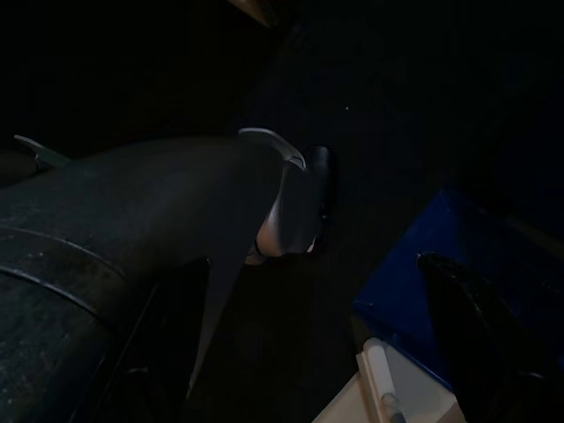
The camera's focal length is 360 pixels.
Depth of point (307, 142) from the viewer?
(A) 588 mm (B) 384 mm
A
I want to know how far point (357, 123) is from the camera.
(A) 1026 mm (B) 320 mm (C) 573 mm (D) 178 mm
C
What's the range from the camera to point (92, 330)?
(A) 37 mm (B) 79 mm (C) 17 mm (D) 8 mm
B
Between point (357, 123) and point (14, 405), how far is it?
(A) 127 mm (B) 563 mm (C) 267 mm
B
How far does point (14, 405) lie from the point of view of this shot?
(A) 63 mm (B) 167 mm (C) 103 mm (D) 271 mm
A
